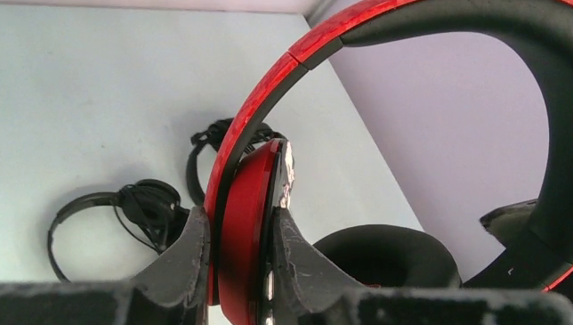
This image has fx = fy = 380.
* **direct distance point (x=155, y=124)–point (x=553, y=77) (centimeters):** 52
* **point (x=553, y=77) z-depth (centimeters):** 15
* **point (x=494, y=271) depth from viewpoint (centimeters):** 20
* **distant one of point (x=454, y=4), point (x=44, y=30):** point (x=44, y=30)
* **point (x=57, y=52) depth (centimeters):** 53
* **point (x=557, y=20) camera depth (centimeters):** 14
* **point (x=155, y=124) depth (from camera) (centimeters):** 58
